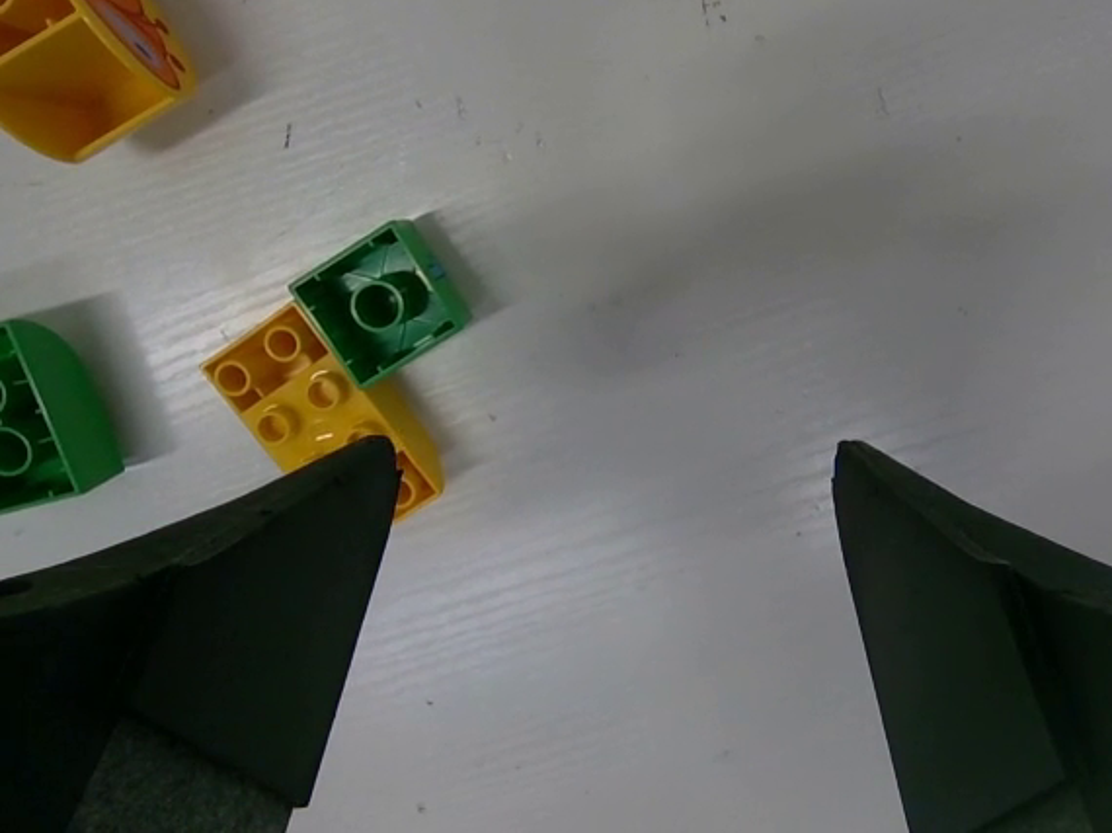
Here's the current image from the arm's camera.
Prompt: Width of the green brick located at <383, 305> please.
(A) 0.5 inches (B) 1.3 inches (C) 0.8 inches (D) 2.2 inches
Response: B

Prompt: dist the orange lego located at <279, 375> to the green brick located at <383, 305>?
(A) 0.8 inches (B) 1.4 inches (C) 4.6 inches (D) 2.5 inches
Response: B

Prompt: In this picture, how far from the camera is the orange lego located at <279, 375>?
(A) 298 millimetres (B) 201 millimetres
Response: B

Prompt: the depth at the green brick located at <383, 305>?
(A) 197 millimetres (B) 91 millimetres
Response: A

